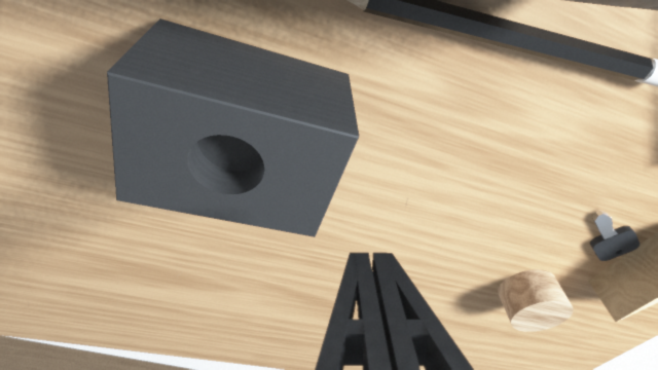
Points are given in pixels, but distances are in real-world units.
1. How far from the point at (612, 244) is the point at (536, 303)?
5.0 centimeters
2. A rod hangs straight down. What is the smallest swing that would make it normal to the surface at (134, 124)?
0 degrees
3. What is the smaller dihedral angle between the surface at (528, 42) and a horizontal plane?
0 degrees
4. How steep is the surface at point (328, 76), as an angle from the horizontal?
90 degrees
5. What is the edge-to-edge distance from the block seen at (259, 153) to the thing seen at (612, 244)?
14.0 centimeters
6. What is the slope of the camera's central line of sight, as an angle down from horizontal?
49 degrees
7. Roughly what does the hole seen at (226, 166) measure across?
2.2 centimeters
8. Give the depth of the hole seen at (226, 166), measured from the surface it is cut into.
1.1 centimeters
